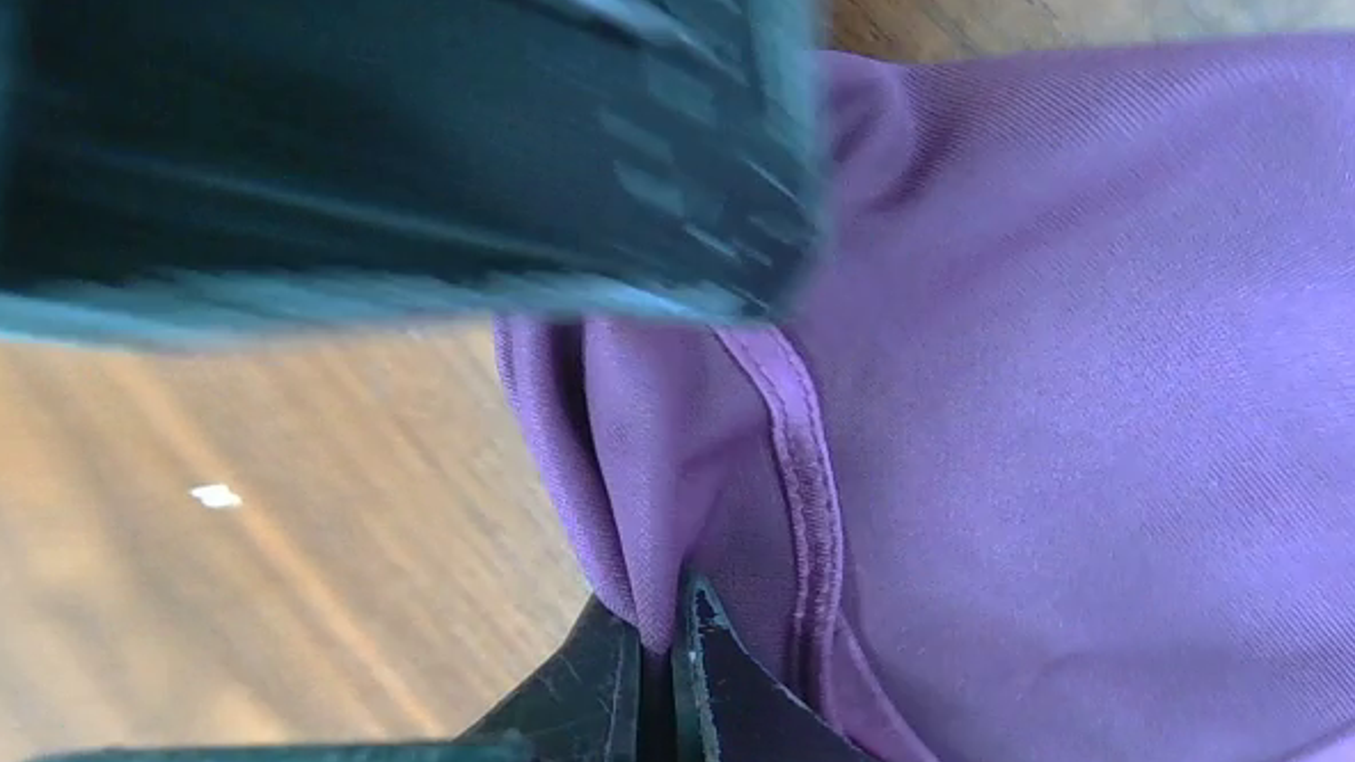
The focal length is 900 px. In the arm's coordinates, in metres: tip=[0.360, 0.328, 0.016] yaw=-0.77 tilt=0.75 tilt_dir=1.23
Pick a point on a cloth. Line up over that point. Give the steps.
Cloth: pixel (1033, 499)
Going straight down, the gripper lands at: (671, 584)
Offset right in the image: about 0.057 m
Offset up in the image: about 0.020 m
Image right, in the arm's axes = (cos(yaw), sin(yaw)) = (cos(-0.77), sin(-0.77)) = (0.718, -0.696)
Image up, in the arm's axes = (-sin(yaw), cos(yaw)) = (0.696, 0.718)
Move = offset right * image right + offset up * image up = 0.057 * (0.718, -0.696) + 0.020 * (0.696, 0.718) = (0.055, -0.025) m
Target = tip + move = (0.360, 0.328) + (0.055, -0.025) = (0.415, 0.303) m
Distance to move = sqrt(0.055^2 + (-0.025)^2) = 0.060 m
Lined up before moving (within 0.02 m)? 0.060 >= 0.02, so no
